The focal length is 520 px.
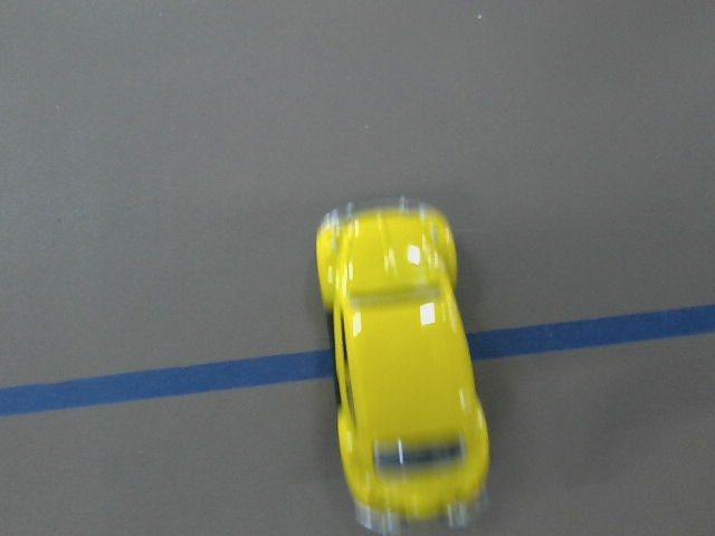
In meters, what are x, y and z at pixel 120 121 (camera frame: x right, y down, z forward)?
(-0.099, -0.062, 0.215)

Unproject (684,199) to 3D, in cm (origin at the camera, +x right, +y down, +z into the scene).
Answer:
(13.0, -2.8, 20.7)

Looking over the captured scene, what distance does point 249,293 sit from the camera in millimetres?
197

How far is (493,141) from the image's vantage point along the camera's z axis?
21.3 centimetres

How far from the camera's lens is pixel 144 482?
0.18 meters

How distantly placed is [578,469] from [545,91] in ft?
0.49

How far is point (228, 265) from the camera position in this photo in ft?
0.66

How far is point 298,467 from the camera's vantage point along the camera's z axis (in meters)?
0.18

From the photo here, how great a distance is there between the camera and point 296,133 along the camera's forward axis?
21.4 centimetres

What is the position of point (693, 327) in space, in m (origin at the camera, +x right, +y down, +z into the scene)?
(0.125, 0.022, 0.193)

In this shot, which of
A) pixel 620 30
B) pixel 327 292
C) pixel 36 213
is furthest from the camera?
pixel 620 30

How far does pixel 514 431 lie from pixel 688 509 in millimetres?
64

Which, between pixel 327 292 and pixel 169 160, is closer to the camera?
pixel 327 292

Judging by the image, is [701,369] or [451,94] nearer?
[701,369]

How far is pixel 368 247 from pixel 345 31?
115mm

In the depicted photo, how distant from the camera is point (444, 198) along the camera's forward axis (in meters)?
0.21

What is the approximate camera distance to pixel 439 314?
15.9 cm

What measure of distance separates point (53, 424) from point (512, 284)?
0.575 feet

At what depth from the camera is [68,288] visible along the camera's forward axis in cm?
19.7

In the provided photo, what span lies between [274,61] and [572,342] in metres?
0.17

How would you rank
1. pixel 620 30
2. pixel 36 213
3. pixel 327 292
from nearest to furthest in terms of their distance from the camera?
pixel 327 292
pixel 36 213
pixel 620 30

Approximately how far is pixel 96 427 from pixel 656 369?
0.20 meters

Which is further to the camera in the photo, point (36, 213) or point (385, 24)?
point (385, 24)
